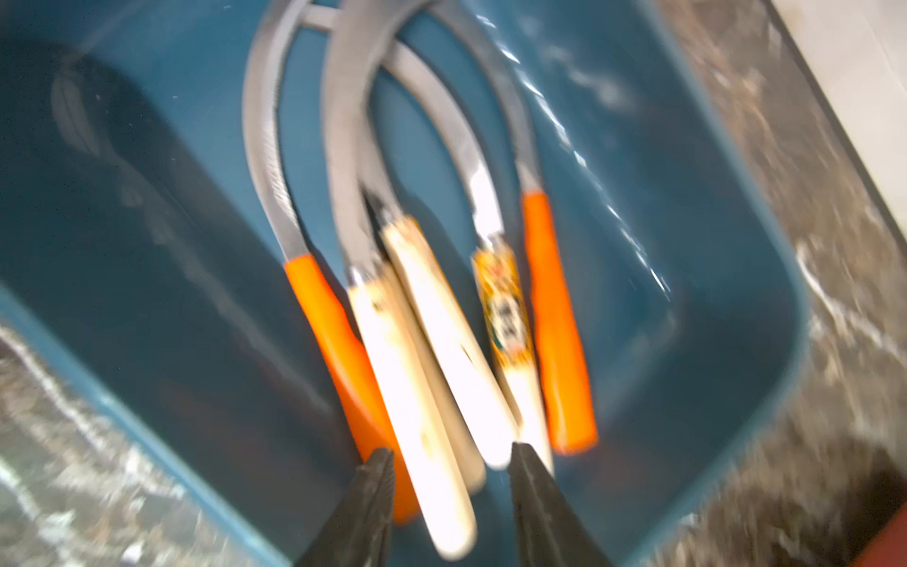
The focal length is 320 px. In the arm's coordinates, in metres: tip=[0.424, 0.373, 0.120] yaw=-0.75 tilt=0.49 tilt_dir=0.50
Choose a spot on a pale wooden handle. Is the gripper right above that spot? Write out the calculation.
Pale wooden handle: at (442, 494)
Spot straight below the gripper: (435, 395)
Offset right in the picture ≈ 0.003 m
Offset up in the picture ≈ -0.038 m
Picture right, in the arm's axes = (cos(yaw), sin(yaw)) = (cos(-0.75), sin(-0.75)) = (0.732, -0.682)
Picture up, in the arm's axes = (-sin(yaw), cos(yaw)) = (0.682, 0.732)
Move = offset right × picture right + offset up × picture up = 0.003 × (0.732, -0.682) + (-0.038) × (0.682, 0.732) = (-0.024, -0.030) m
New position = tip + move = (0.424, 0.373) + (-0.024, -0.030) = (0.400, 0.343) m
Length of the move = √((-0.024)² + (-0.030)²) = 0.038 m
Lined up (within 0.02 m)? 0.038 ≥ 0.02, so no
